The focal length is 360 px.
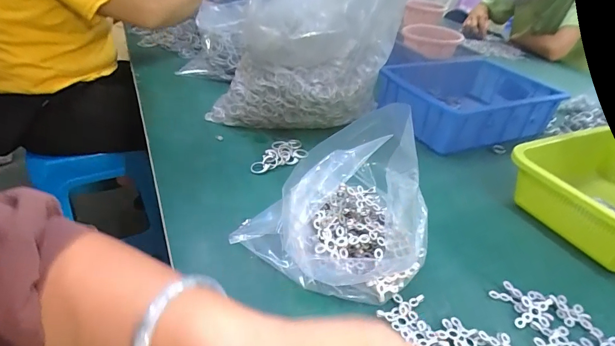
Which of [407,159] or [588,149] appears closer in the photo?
[407,159]

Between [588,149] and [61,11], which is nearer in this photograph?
[588,149]

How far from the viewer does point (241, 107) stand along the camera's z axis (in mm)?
567

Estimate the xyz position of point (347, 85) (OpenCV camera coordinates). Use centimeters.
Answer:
(5.9, -12.8, 53.4)

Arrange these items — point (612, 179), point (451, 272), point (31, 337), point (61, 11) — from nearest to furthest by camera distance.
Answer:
point (31, 337) < point (451, 272) < point (612, 179) < point (61, 11)

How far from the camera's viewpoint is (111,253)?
0.25m

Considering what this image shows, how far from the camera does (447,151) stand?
0.59m

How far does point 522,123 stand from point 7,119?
1086 millimetres

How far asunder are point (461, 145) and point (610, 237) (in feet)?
0.82

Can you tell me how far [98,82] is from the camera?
835mm

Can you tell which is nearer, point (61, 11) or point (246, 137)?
point (246, 137)

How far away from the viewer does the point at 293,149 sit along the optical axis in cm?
54.8

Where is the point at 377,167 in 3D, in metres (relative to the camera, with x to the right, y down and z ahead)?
(0.078, -0.006, 0.409)

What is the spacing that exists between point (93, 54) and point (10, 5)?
0.574ft

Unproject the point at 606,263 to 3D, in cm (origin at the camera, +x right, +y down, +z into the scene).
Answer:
(33.5, 10.1, 40.7)

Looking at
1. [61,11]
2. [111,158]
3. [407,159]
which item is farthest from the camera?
[111,158]

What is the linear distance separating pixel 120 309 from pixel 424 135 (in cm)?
50.6

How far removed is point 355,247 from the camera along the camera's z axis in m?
0.34

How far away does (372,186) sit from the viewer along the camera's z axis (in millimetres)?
406

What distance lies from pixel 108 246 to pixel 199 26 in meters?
0.57

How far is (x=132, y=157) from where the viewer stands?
905 mm

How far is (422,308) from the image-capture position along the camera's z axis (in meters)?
0.34
